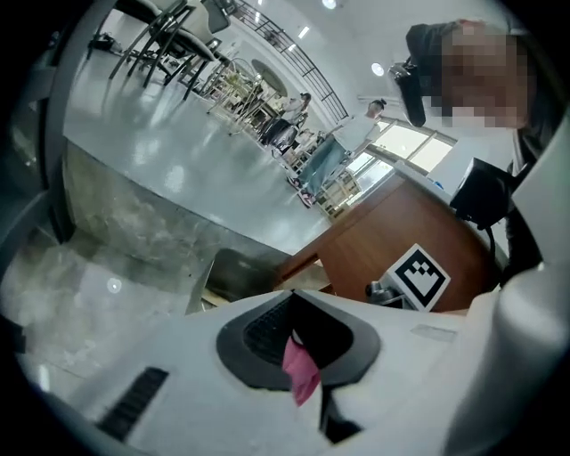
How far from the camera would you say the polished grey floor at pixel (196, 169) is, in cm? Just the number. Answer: 48.0
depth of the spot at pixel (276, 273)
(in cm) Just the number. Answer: 52.7
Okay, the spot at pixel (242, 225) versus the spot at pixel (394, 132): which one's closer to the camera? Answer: spot at pixel (242, 225)
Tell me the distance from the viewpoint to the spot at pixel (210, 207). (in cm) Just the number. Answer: 40.8
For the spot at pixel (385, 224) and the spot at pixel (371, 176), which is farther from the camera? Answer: spot at pixel (371, 176)
